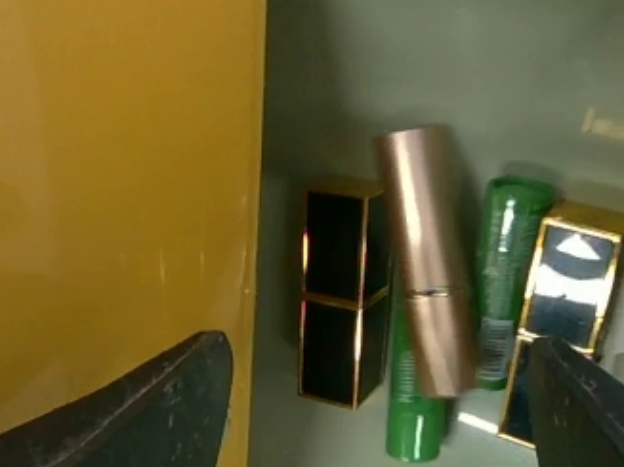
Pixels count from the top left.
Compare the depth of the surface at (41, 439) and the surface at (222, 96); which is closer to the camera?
The surface at (41, 439) is closest.
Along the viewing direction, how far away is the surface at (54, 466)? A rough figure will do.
About 3 in from the camera.
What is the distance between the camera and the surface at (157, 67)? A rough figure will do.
The camera is 6 in from the surface at (157, 67).
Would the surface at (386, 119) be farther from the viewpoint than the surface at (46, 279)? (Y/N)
Y.
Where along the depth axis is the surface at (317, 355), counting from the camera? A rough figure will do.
Depth: 10 in.
